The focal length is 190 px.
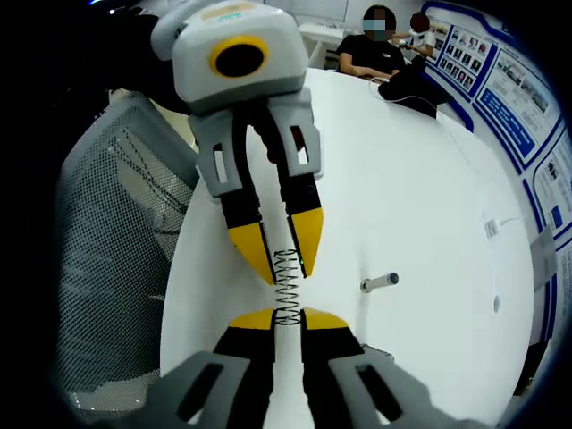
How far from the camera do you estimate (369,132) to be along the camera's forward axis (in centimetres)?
31.5

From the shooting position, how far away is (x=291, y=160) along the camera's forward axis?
111mm

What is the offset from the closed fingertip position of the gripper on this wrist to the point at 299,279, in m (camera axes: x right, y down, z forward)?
(0.007, 0.000, 0.069)

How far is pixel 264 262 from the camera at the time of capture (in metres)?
0.116

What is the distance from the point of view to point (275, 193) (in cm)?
23.8

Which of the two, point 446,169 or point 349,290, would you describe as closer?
point 349,290

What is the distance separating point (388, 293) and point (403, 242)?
0.074 meters

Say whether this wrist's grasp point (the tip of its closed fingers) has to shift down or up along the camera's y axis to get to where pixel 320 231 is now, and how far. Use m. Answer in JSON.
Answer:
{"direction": "up", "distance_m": 0.055}

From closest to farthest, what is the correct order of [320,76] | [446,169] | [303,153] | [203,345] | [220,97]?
[220,97]
[203,345]
[303,153]
[446,169]
[320,76]

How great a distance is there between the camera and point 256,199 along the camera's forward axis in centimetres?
11.9

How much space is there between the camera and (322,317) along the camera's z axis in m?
0.096

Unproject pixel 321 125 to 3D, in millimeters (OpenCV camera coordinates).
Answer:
(58, -173, 307)

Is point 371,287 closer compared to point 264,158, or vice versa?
point 371,287

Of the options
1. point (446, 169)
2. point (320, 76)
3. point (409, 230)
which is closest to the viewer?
point (409, 230)

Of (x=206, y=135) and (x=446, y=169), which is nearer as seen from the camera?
(x=206, y=135)

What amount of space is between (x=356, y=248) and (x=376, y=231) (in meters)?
0.041

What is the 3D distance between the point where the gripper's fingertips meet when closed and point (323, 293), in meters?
0.074

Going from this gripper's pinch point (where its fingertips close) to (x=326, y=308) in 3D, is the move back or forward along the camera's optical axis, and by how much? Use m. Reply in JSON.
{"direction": "forward", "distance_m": 0.057}

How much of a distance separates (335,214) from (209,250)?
0.157m

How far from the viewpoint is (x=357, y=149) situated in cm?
28.8

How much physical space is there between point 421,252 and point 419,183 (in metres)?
0.131

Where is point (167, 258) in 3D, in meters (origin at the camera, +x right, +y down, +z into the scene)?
(-0.169, 0.053, 0.219)

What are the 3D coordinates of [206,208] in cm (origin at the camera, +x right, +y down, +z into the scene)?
(-10.5, -1.6, 22.3)

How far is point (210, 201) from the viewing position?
0.745 feet

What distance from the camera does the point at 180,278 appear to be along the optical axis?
18.3 centimetres

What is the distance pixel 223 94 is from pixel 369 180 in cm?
23.5

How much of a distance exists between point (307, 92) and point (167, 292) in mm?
239
